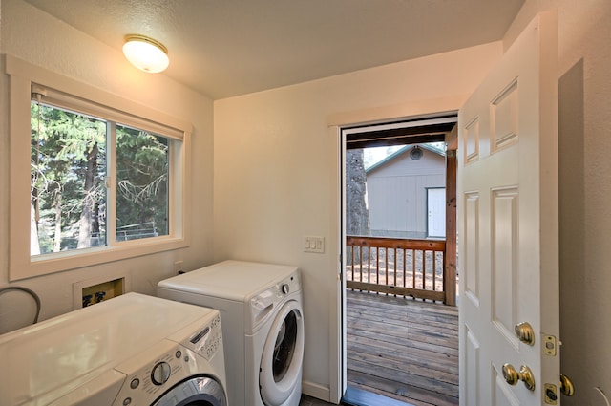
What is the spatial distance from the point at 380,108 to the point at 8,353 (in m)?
2.07

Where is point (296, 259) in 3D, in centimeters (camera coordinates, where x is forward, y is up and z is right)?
(192, -44, -7)

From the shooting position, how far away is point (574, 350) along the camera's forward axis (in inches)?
31.0

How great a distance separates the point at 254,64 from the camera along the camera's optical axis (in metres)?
1.65

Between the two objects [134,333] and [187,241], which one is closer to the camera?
[134,333]

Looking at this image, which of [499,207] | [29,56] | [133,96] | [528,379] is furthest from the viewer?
[133,96]

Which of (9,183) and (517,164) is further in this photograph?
(9,183)

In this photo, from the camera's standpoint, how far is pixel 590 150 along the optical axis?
28.7 inches

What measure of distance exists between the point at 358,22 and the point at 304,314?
1.90 m

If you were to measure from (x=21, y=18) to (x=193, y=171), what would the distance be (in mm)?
1145

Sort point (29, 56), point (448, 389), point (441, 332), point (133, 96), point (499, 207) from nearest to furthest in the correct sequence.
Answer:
point (499, 207)
point (29, 56)
point (133, 96)
point (448, 389)
point (441, 332)

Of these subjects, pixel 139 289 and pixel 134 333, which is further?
pixel 139 289

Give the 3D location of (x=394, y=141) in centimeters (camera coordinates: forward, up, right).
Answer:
(328, 82, 119)

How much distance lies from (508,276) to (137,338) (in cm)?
135

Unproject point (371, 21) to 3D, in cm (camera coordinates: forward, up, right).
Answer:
(125, 92, 34)

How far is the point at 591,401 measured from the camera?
2.31 feet

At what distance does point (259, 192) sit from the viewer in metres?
2.07

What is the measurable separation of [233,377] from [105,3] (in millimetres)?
1914

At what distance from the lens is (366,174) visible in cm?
643

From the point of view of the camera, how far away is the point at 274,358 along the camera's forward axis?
1636 mm

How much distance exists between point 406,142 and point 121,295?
132 inches

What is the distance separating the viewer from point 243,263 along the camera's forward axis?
79.1 inches

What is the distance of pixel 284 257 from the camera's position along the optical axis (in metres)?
1.97
